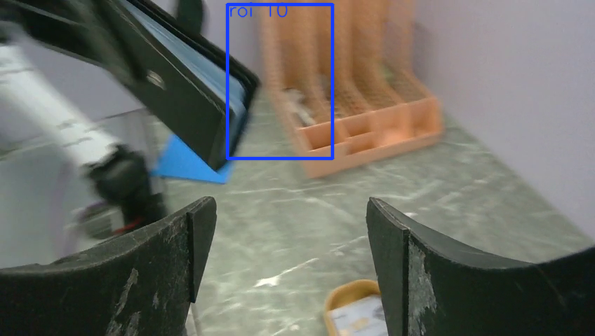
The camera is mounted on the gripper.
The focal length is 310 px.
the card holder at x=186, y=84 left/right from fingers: 5.7 cm left
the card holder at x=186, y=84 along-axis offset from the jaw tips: 5.7 cm
